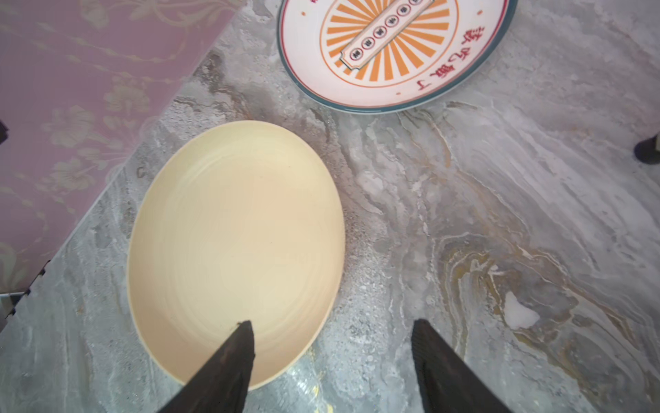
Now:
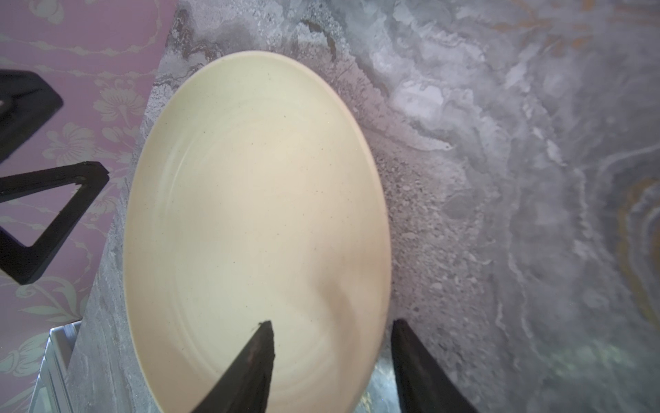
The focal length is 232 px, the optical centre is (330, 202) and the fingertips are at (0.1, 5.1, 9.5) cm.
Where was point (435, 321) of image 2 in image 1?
[359, 307]
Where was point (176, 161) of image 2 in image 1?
[194, 172]
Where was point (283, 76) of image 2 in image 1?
[297, 148]
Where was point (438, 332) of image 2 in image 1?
[360, 313]
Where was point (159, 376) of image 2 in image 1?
[151, 336]
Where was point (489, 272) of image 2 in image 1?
[389, 282]
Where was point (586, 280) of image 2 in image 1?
[428, 291]
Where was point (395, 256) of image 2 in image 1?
[344, 268]
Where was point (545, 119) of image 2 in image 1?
[424, 211]
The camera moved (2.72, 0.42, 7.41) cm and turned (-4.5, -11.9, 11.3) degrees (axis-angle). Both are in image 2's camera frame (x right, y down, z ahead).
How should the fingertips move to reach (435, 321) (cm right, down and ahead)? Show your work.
Match in image 1: (359, 307)
Lens distortion: small, but non-square pixels can throw off triangulation
Estimated depth ≈ 9.8 cm
Right of the camera ≈ 4.5 cm
Down from the camera ≈ 4.7 cm
Offset = (right, down, depth) - fingertips = (4.5, 4.7, 9.8) - (0.1, 5.1, 9.5) = (4.4, -0.4, 0.3) cm
Between the fingers? maybe
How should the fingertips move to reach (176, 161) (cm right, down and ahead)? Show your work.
Match in image 1: (194, 172)
Lens distortion: small
Without the rotation = (194, 172) rotated by (4.5, 11.9, -11.3) degrees = (247, 178)
Parallax in x = 247 - 176 = 71 px
Pixels from centre = 247 - 330 = -83 px
Depth = (focal length × move right - pixels from centre × move ahead) / parallax = (232 × 2.72 - (-83) × 7.41) / 71 = (631.04 - (-615.03)) / 71 = 1246.07 / 71 = 17.6 cm
Right of the camera ≈ -11.7 cm
Down from the camera ≈ -2.9 cm
Offset = (right, down, depth) - fingertips = (-11.7, -2.9, 17.6) - (0.1, 5.1, 9.5) = (-11.8, -8.0, 8.1) cm
Between the fingers? no
